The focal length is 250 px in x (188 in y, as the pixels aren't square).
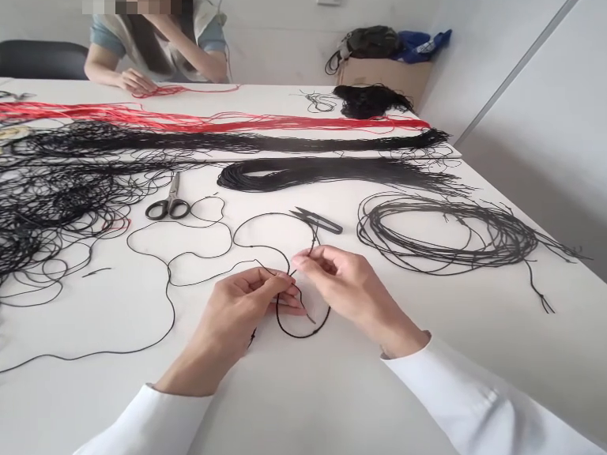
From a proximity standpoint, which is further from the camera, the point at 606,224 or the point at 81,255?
the point at 606,224

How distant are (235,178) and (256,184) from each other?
0.136 feet

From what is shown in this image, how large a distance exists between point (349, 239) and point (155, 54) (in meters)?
1.10

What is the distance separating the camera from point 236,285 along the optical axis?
0.27m

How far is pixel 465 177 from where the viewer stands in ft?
1.73

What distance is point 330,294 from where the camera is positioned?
0.775 ft

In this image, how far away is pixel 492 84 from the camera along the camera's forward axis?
1.23 meters

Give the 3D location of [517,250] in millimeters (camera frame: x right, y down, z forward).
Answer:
(335, 47, 386)

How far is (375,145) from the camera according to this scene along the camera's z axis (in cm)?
58.1

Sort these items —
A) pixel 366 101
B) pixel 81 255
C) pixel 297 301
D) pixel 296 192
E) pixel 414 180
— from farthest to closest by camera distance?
pixel 366 101
pixel 414 180
pixel 296 192
pixel 81 255
pixel 297 301

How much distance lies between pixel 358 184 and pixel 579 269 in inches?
15.00

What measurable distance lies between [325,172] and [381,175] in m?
0.12

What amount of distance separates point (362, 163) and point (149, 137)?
469 millimetres

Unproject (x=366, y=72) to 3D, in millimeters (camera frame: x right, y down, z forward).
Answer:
(369, -1198, 1424)

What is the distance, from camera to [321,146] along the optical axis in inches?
22.12

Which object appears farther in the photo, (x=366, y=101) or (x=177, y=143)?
(x=366, y=101)

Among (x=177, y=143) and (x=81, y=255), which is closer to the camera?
(x=81, y=255)

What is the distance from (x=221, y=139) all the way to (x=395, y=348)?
58.9 centimetres

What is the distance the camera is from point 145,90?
70.5 cm

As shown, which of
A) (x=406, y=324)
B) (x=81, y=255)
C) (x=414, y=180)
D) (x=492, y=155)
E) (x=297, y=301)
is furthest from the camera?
(x=492, y=155)

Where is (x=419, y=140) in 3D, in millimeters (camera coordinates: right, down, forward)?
(288, -287, 610)

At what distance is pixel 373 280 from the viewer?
24.9 centimetres

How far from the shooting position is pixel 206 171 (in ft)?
1.59
